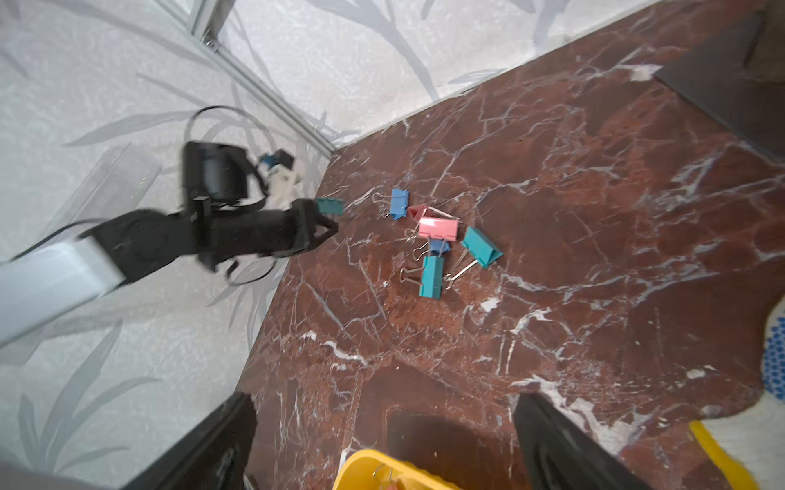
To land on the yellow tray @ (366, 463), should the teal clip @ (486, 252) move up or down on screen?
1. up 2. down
2. down
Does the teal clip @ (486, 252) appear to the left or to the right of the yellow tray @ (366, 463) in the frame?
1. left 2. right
2. right
